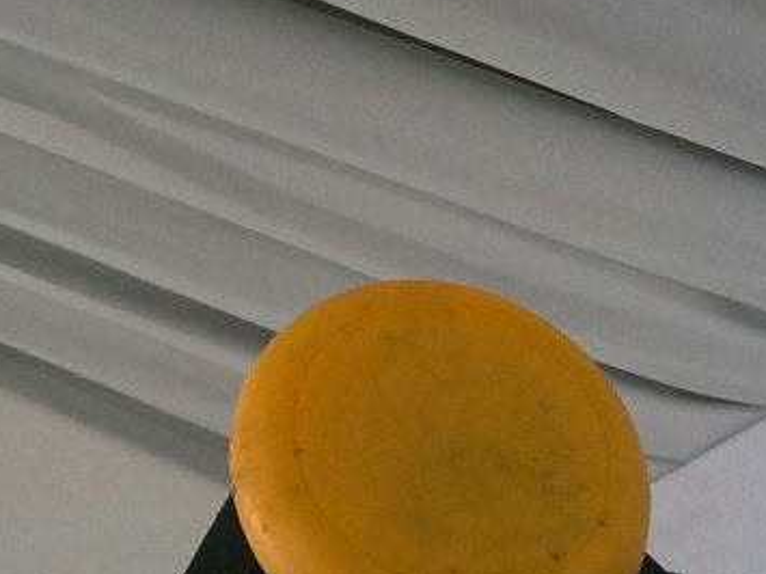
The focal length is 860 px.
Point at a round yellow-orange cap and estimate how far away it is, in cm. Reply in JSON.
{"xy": [439, 475], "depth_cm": 7.0}
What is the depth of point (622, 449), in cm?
7.4
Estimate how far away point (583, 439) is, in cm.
7.4
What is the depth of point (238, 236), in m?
0.583
